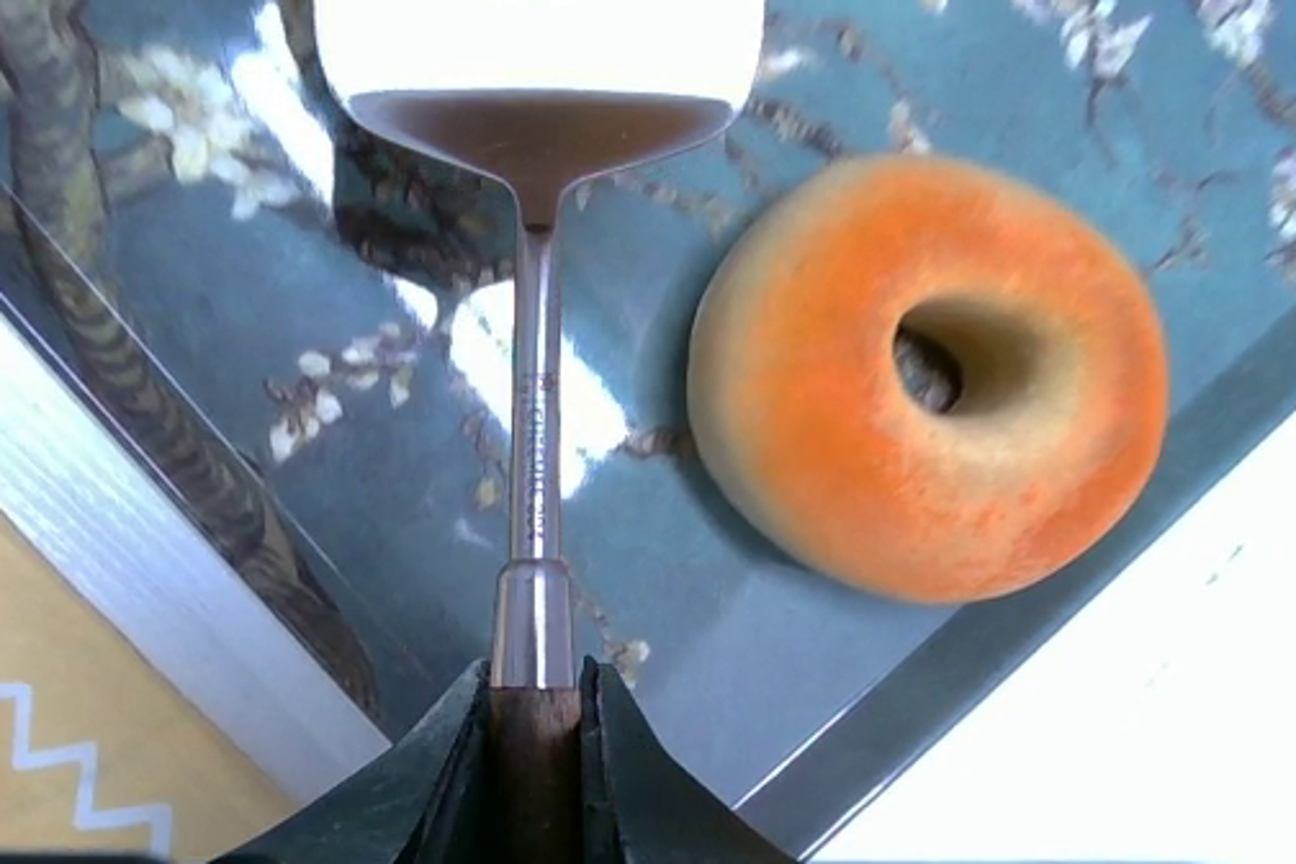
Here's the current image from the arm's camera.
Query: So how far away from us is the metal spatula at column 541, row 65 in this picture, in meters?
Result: roughly 0.127 meters
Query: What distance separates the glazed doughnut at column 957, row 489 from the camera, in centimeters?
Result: roughly 18.2 centimeters
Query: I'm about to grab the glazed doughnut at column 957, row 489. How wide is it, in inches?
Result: roughly 3.7 inches
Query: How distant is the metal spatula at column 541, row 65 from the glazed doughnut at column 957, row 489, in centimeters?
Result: roughly 10.4 centimeters
